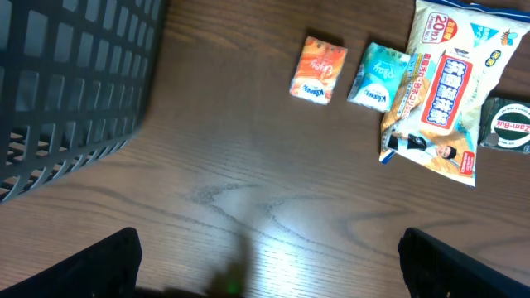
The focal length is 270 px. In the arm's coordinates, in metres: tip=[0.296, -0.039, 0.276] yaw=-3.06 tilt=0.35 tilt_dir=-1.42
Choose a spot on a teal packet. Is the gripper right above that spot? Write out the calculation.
Teal packet: at (385, 62)
Where the gripper would land: (271, 152)
Gap right in the image ≈ 0.137 m
Gap up in the image ≈ 0.116 m
Image right, in the arm's axes = (cos(yaw), sin(yaw)) = (cos(-3.06), sin(-3.06)) = (-0.997, -0.082)
Image up, in the arm's axes = (-sin(yaw), cos(yaw)) = (0.082, -0.997)
Move = gap right · image right + gap up · image up = 0.137 · (-0.997, -0.082) + 0.116 · (0.082, -0.997) = (-0.127, -0.127) m
Goal = tip + move = (0.296, -0.039) + (-0.127, -0.127) = (0.169, -0.166) m
Distance to move = √((-0.127)² + (-0.127)²) = 0.180 m
Lined up (within 0.02 m)? 0.180 ≥ 0.02, so no
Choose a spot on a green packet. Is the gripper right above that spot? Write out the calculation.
Green packet: at (505, 125)
Where the gripper would land: (271, 152)
Gap right in the image ≈ 0.296 m
Gap up in the image ≈ 0.042 m
Image right, in the arm's axes = (cos(yaw), sin(yaw)) = (cos(-3.06), sin(-3.06)) = (-0.997, -0.082)
Image up, in the arm's axes = (-sin(yaw), cos(yaw)) = (0.082, -0.997)
Move = gap right · image right + gap up · image up = 0.296 · (-0.997, -0.082) + 0.042 · (0.082, -0.997) = (-0.292, -0.066) m
Goal = tip + move = (0.296, -0.039) + (-0.292, -0.066) = (0.004, -0.105) m
Distance to move = √((-0.292)² + (-0.066)²) = 0.299 m
Lined up (within 0.02 m)? 0.299 ≥ 0.02, so no
